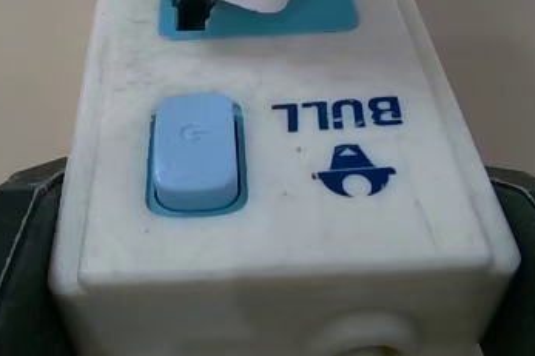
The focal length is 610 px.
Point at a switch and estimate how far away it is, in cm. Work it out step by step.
Location: (196, 148)
Edge pixels: (151, 152), (236, 152)
Size in pixels = 236 - 151 = 85 px
True size: about 1.1 cm
Distance = focal length * true size / size in pixels = 610 * 1.1 / 85 = 7.9 cm
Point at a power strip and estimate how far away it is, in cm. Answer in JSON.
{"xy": [367, 238], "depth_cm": 7.0}
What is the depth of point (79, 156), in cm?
8.0
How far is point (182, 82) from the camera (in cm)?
8.8
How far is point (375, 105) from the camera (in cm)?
8.3
